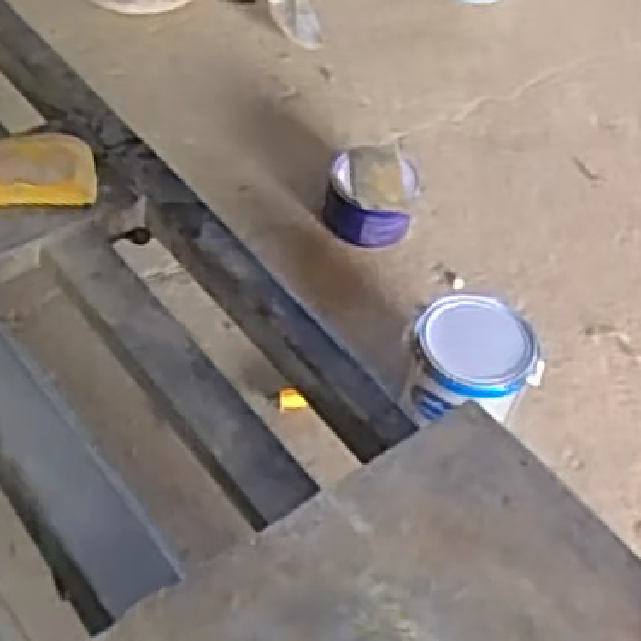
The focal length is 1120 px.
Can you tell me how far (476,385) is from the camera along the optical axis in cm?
142.5

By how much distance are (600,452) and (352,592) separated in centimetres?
108.0

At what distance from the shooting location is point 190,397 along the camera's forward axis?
645 mm

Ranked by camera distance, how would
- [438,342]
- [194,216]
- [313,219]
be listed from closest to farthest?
[194,216]
[438,342]
[313,219]

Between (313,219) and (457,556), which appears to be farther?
(313,219)

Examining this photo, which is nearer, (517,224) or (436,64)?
(517,224)

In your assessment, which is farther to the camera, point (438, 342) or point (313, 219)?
point (313, 219)

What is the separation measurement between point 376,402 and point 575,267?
123.2 cm

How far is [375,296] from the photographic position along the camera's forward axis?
1.735m

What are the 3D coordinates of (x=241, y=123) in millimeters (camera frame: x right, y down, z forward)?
(-136, -337, 1944)

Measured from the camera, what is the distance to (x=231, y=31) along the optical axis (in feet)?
6.905

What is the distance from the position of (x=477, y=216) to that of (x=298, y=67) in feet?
1.542

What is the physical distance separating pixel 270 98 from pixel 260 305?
1.369 meters

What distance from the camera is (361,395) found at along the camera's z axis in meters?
0.655

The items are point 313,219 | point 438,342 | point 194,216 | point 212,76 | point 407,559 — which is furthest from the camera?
point 212,76

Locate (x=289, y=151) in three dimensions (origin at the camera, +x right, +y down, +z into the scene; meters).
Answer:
(-0.053, -0.285, 1.916)

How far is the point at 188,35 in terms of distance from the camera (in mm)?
2085

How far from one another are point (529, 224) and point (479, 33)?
0.538m

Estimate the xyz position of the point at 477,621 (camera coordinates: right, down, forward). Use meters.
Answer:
(0.079, 0.151, 0.565)

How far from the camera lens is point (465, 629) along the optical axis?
560 millimetres

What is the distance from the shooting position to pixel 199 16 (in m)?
2.130

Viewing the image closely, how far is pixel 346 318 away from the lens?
1710 millimetres

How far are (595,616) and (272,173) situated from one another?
1.357 metres
